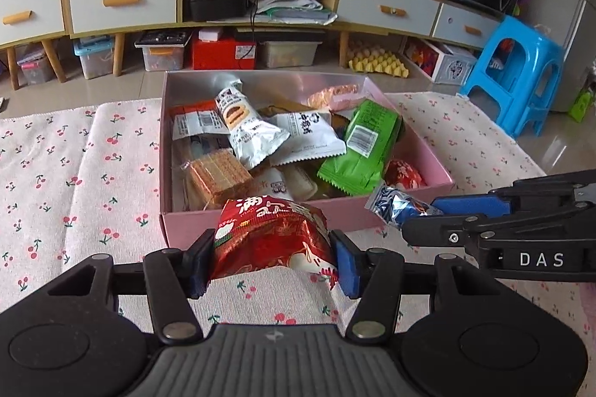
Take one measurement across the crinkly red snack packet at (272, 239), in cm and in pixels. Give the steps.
True span: about 4.6 cm
Opposite edges: (215, 235), (330, 244)
Span in the image = sqrt((330 - 215)^2 + (244 - 235)^2) = 115 px
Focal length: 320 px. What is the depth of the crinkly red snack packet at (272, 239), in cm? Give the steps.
Depth = focal length * true span / span in the image = 320 * 4.6 / 115 = 12.8 cm
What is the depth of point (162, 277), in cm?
8.1
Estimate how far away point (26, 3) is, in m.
0.698
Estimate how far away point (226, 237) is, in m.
0.124
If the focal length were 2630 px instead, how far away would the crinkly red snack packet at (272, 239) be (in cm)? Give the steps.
Depth = focal length * true span / span in the image = 2630 * 4.6 / 115 = 105.2 cm
